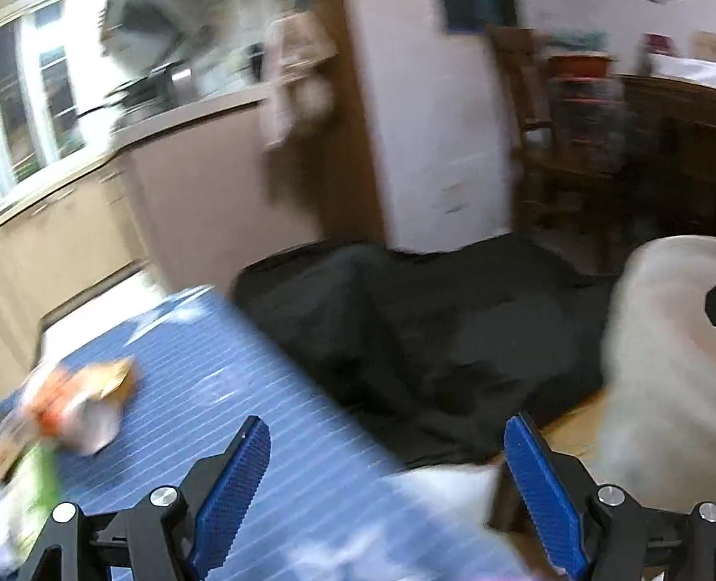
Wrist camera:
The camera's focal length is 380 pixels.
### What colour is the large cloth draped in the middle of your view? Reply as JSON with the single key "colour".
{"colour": "black"}

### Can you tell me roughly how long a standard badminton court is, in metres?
About 13.4 metres

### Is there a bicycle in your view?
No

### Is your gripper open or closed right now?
Open

### What's the distance from my viewpoint to the spot at 350,510, in millimetres?
189 millimeters

